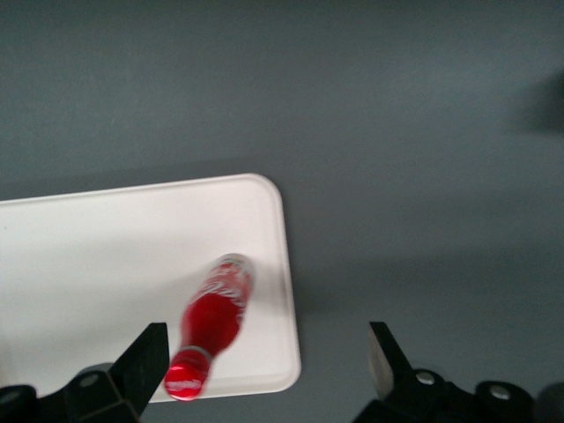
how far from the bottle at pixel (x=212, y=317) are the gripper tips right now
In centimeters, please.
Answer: approx 11.6 centimeters
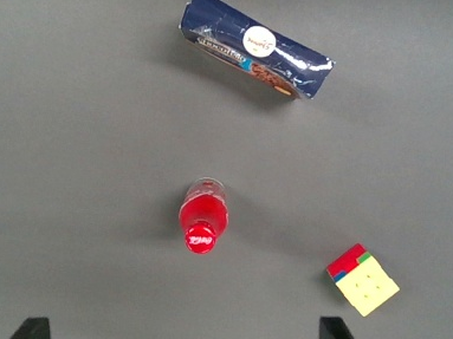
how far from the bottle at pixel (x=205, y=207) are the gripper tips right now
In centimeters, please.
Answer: approx 30.0 centimeters
